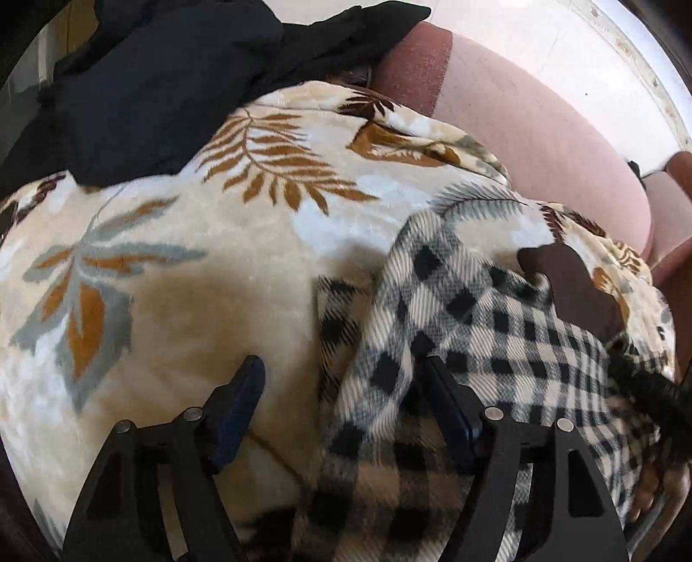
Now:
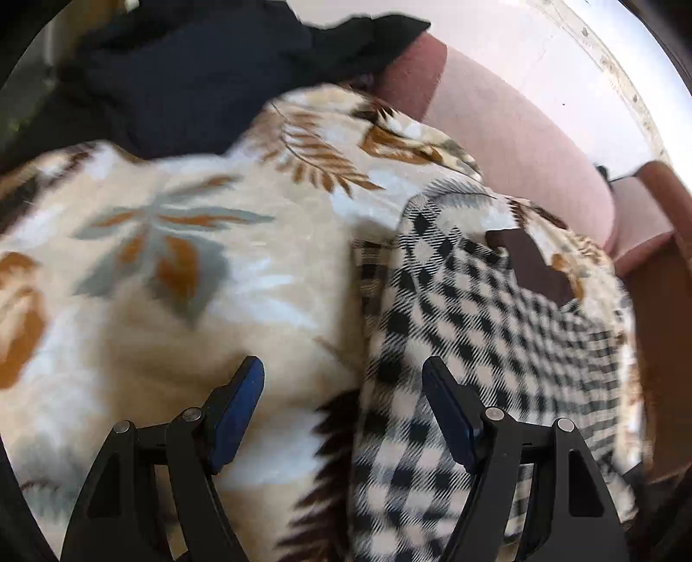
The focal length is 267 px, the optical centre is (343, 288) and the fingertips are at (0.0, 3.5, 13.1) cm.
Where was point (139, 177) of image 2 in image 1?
[85, 208]
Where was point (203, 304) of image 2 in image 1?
[95, 381]
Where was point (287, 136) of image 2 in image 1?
[249, 142]
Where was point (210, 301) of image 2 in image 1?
[103, 378]
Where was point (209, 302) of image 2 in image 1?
[102, 379]
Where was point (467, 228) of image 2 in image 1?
[494, 243]
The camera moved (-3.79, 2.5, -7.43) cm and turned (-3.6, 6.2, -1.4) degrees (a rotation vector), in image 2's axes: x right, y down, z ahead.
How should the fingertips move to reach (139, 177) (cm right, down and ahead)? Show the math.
Match in image 1: (85, 208)
Lens distortion: too large to triangulate
Depth ≈ 17.8 cm
Right of the camera ≈ -19.1 cm
Down from the camera ≈ -10.5 cm
Offset = (right, down, depth) - fingertips = (-19.1, -10.5, 17.8) - (0.0, 3.5, 13.1) = (-19.1, -14.0, 4.7) cm
Would closing now pinch that exact spot? no
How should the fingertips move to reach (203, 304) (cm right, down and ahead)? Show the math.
Match in image 1: (95, 381)
Lens distortion: too large to triangulate
Depth ≈ 14.1 cm
Right of the camera ≈ -8.2 cm
Down from the camera ≈ 0.9 cm
Offset = (right, down, depth) - fingertips = (-8.2, 0.9, 14.1) - (0.0, 3.5, 13.1) = (-8.2, -2.6, 1.0) cm
Would closing now pinch that exact spot? no
